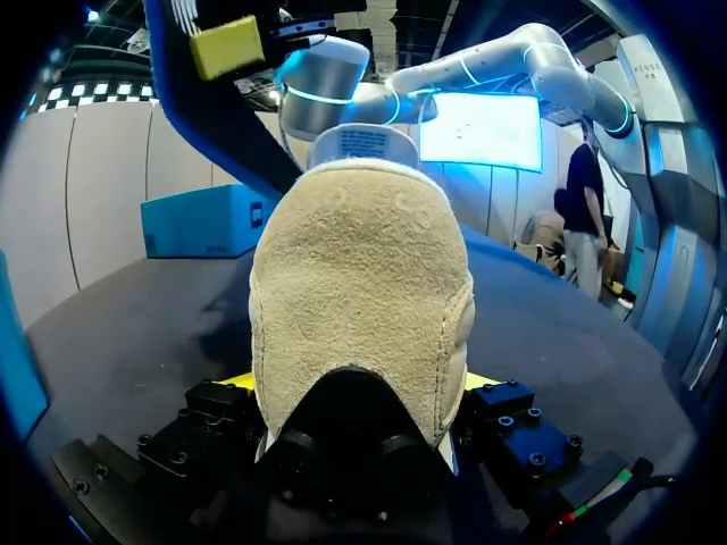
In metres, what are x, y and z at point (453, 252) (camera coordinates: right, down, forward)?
(0.030, -0.008, 0.074)

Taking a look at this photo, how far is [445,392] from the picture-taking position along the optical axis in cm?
6.9

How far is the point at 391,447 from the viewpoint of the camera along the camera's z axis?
53mm

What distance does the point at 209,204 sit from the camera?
0.372 m

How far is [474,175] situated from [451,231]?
226.9 centimetres

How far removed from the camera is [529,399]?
6.8cm

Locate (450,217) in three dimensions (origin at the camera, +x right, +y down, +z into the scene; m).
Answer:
(0.030, -0.021, 0.076)

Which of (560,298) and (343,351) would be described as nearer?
(343,351)

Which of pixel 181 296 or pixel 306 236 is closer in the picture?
pixel 306 236

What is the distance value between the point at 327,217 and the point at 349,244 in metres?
0.011

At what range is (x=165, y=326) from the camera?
0.184 metres

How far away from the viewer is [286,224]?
7.3cm

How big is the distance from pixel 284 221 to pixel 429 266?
48mm

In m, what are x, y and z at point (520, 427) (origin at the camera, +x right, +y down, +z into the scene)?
(0.055, 0.051, 0.057)

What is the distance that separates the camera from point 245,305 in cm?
24.1

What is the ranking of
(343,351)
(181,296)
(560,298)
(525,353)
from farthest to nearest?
(560,298), (181,296), (525,353), (343,351)

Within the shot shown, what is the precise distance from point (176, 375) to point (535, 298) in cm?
41.0

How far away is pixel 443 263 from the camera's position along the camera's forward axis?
0.073 meters

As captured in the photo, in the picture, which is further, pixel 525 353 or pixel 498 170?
pixel 498 170

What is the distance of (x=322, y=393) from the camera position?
6.2 centimetres

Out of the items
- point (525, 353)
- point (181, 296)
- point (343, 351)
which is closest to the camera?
point (343, 351)

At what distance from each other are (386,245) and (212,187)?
432 millimetres

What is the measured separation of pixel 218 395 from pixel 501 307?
0.933ft
